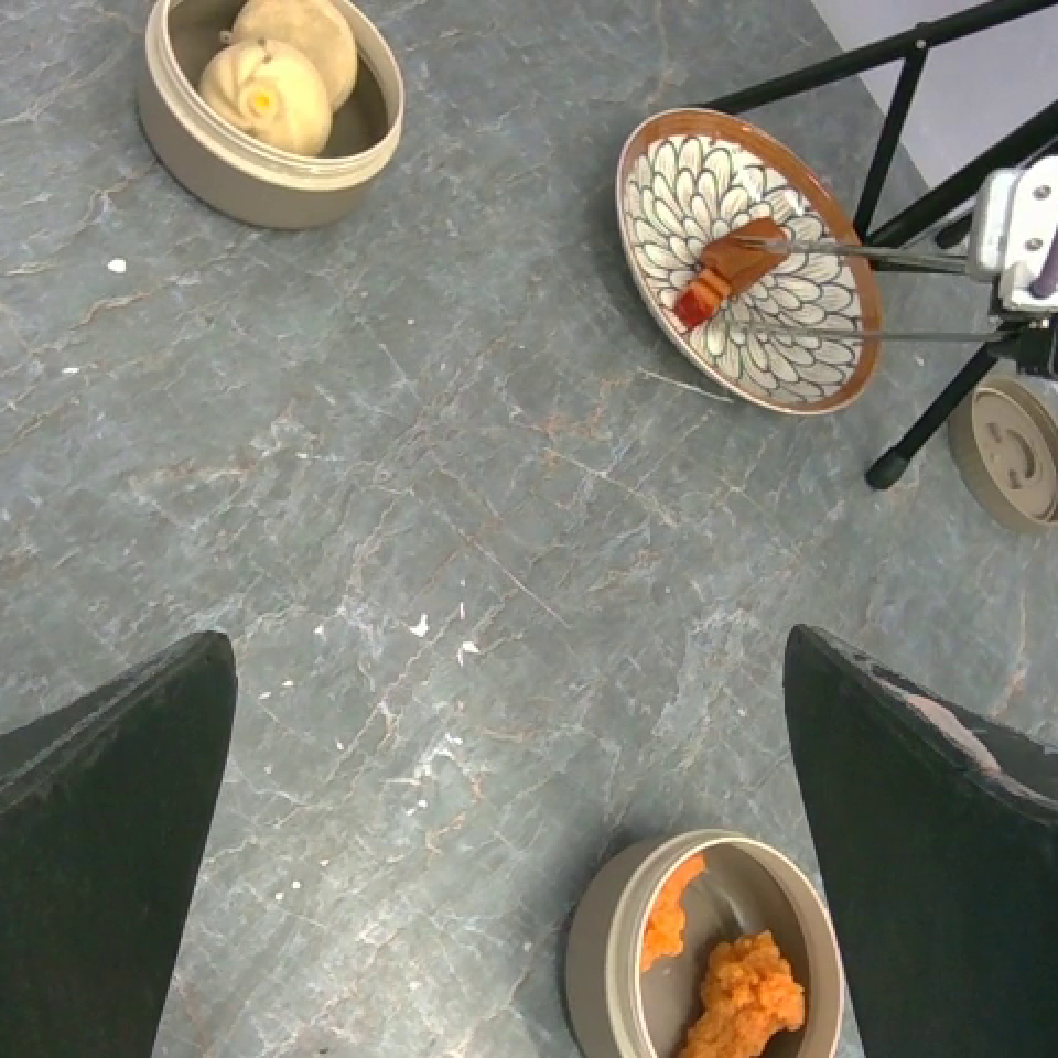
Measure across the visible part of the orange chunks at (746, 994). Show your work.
Physical span ~ 4.4 cm
Edges: (702, 994), (805, 994)
Span in pixels = 805 - 702 = 103 px
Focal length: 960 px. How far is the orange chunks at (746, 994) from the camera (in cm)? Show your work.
Depth = focal length * physical span / span in pixels = 960 * 4.4 / 103 = 41.0 cm
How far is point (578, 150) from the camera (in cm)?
57.4
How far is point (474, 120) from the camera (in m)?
0.54
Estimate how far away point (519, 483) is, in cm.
47.4
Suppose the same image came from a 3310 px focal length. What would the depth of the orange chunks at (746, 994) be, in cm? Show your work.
Depth = focal length * physical span / span in pixels = 3310 * 4.4 / 103 = 141.4 cm
